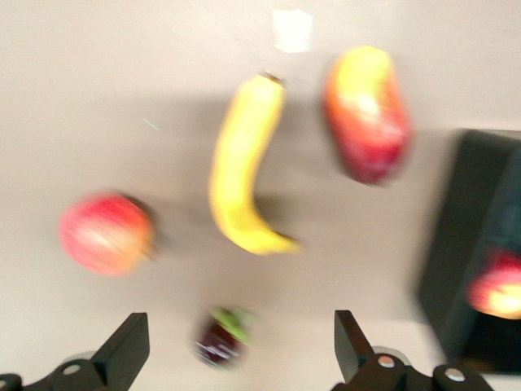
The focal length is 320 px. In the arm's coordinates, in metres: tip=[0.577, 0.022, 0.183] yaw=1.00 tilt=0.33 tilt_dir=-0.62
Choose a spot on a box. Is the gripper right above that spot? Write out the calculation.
Box: pixel (468, 244)
Spot straight below the gripper: (255, 184)
Offset right in the image ≈ 0.197 m
Offset up in the image ≈ -0.036 m
Image right, in the arm's axes = (cos(yaw), sin(yaw)) = (cos(1.00), sin(1.00)) = (0.540, 0.841)
Image up, in the arm's axes = (-sin(yaw), cos(yaw)) = (-0.841, 0.540)
Move = offset right × image right + offset up × image up = 0.197 × (0.540, 0.841) + (-0.036) × (-0.841, 0.540) = (0.137, 0.146) m
Target = tip + move = (0.577, 0.022) + (0.137, 0.146) = (0.714, 0.168) m
Length of the move = √(0.137² + 0.146²) = 0.200 m
Lined up (within 0.02 m)? 0.200 ≥ 0.02, so no
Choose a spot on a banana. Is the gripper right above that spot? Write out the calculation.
Banana: pixel (244, 171)
Spot straight below the gripper: (255, 184)
Offset right in the image ≈ -0.008 m
Offset up in the image ≈ 0.028 m
Image right, in the arm's axes = (cos(yaw), sin(yaw)) = (cos(1.00), sin(1.00)) = (0.540, 0.841)
Image up, in the arm's axes = (-sin(yaw), cos(yaw)) = (-0.841, 0.540)
Move = offset right × image right + offset up × image up = -0.008 × (0.540, 0.841) + 0.028 × (-0.841, 0.540) = (-0.028, 0.008) m
Target = tip + move = (0.577, 0.022) + (-0.028, 0.008) = (0.549, 0.030) m
Length of the move = √((-0.028)² + 0.008²) = 0.029 m
Lined up (within 0.02 m)? 0.029 ≥ 0.02, so no
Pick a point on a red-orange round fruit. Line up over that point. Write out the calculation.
Red-orange round fruit: pixel (106, 234)
Spot straight below the gripper: (255, 184)
Offset right in the image ≈ -0.138 m
Offset up in the image ≈ -0.023 m
Image right, in the arm's axes = (cos(yaw), sin(yaw)) = (cos(1.00), sin(1.00)) = (0.540, 0.841)
Image up, in the arm's axes = (-sin(yaw), cos(yaw)) = (-0.841, 0.540)
Move = offset right × image right + offset up × image up = -0.138 × (0.540, 0.841) + (-0.023) × (-0.841, 0.540) = (-0.055, -0.128) m
Target = tip + move = (0.577, 0.022) + (-0.055, -0.128) = (0.522, -0.106) m
Length of the move = √((-0.055)² + (-0.128)²) = 0.139 m
Lined up before moving (within 0.02 m)? 0.139 ≥ 0.02, so no
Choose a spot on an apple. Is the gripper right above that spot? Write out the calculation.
Apple: pixel (498, 287)
Spot straight below the gripper: (255, 184)
Offset right in the image ≈ 0.248 m
Offset up in the image ≈ -0.094 m
Image right, in the arm's axes = (cos(yaw), sin(yaw)) = (cos(1.00), sin(1.00)) = (0.540, 0.841)
Image up, in the arm's axes = (-sin(yaw), cos(yaw)) = (-0.841, 0.540)
Move = offset right × image right + offset up × image up = 0.248 × (0.540, 0.841) + (-0.094) × (-0.841, 0.540) = (0.213, 0.158) m
Target = tip + move = (0.577, 0.022) + (0.213, 0.158) = (0.790, 0.180) m
Length of the move = √(0.213² + 0.158²) = 0.265 m
Lined up (within 0.02 m)? 0.265 ≥ 0.02, so no
